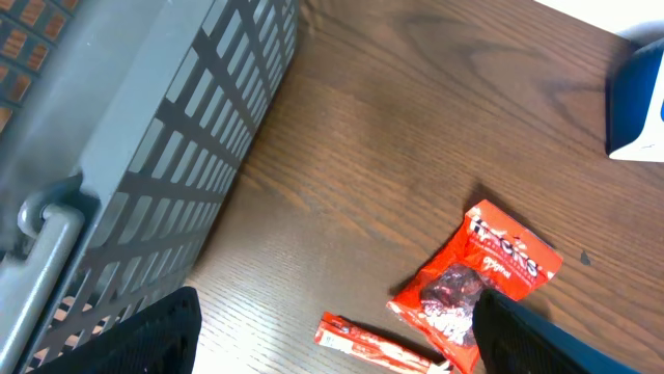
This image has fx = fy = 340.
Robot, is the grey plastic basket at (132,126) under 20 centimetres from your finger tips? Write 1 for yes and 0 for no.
1
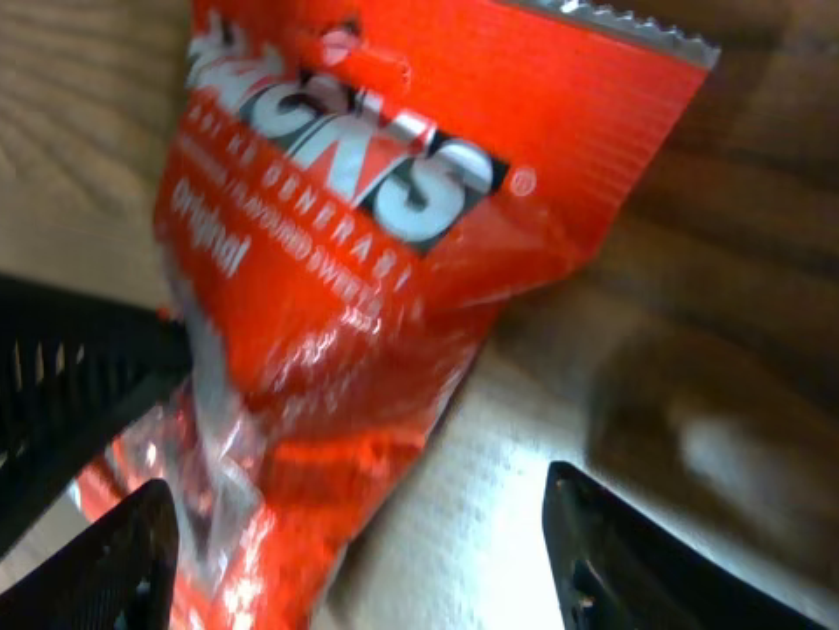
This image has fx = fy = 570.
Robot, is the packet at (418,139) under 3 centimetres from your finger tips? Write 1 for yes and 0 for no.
0
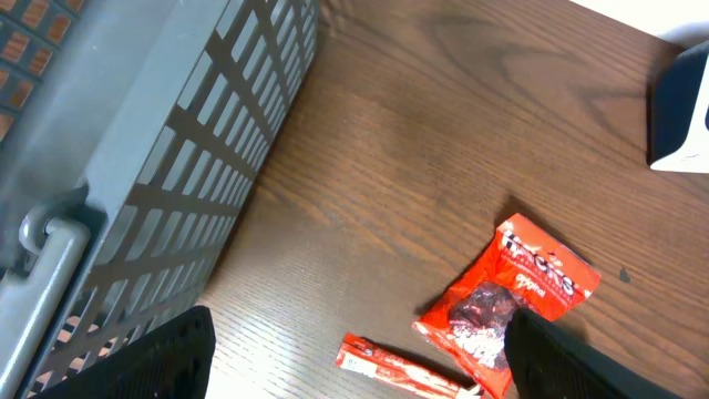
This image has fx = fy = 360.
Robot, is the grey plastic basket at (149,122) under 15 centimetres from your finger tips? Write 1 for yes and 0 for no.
1
